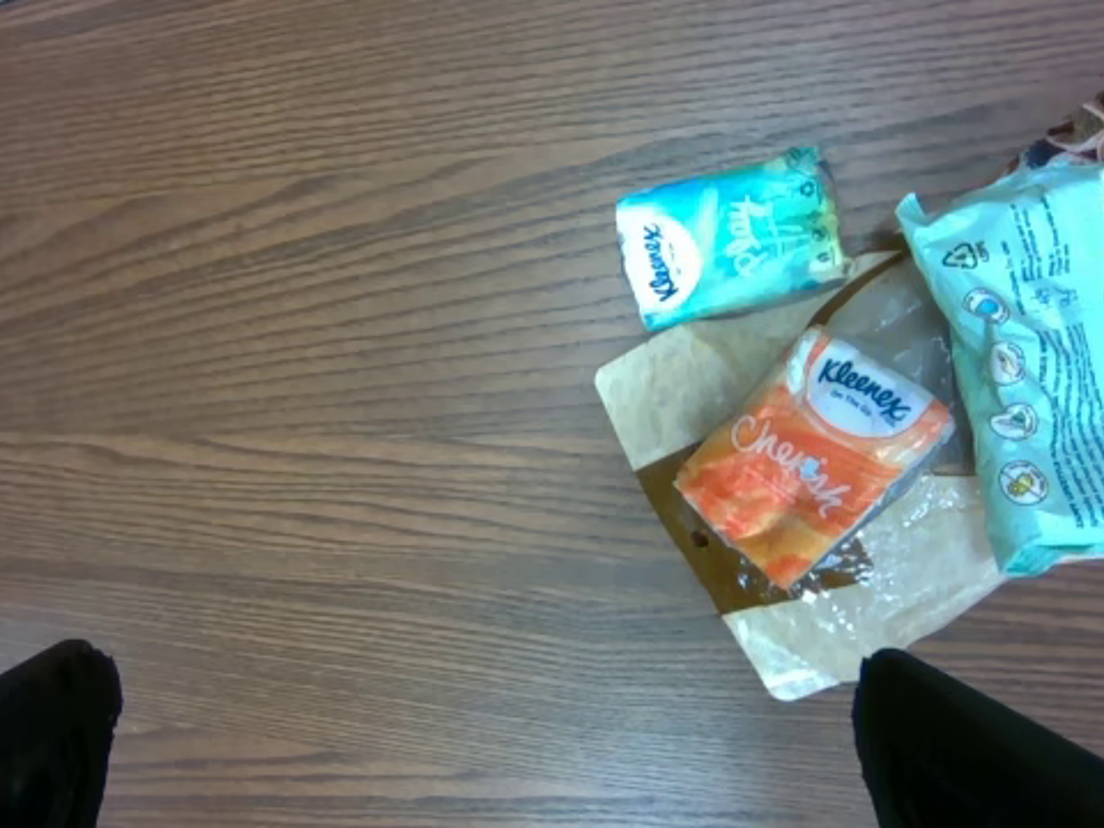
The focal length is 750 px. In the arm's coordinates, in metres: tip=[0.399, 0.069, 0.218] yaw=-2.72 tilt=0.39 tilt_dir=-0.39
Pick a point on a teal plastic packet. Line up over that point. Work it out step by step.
Teal plastic packet: at (727, 238)
Spot straight below the gripper: (648, 424)
Error right in the image ~ 0.027 m
Error up in the image ~ 0.070 m
Image right, in the arm's axes = (cos(yaw), sin(yaw)) = (cos(-2.72), sin(-2.72)) = (-0.912, -0.409)
Image up, in the arm's axes = (-sin(yaw), cos(yaw)) = (0.409, -0.912)
Move = error right * image right + error up * image up = 0.027 * (-0.912, -0.409) + 0.070 * (0.409, -0.912) = (0.004, -0.075) m
Goal = tip + move = (0.399, 0.069) + (0.004, -0.075) = (0.403, -0.006) m
Length of the move = sqrt(0.004**2 + (-0.075)**2) = 0.075 m
Lined up before moving (within 0.02 m)? 0.075 >= 0.02, so no
